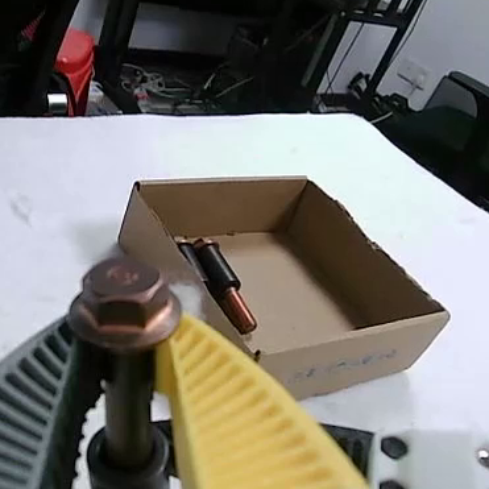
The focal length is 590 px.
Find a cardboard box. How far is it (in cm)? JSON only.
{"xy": [344, 316], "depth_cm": 40.4}
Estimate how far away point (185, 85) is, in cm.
311.6
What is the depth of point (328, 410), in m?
0.333
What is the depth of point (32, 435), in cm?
9.2
